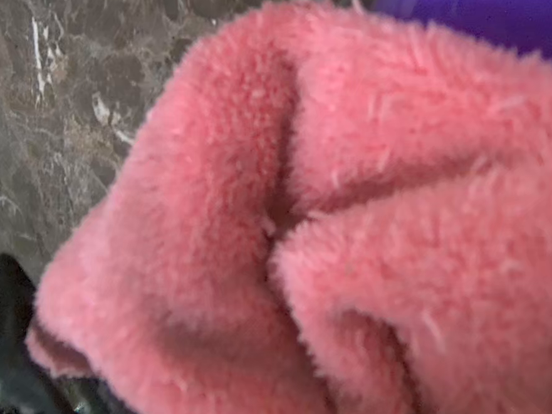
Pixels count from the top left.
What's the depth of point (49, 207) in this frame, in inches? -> 11.4 in
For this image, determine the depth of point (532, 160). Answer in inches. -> 2.3 in
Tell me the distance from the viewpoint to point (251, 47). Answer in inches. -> 2.9 in
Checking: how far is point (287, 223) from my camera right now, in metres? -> 0.080 m
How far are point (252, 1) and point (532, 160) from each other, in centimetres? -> 10.6 cm
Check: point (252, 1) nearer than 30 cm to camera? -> yes
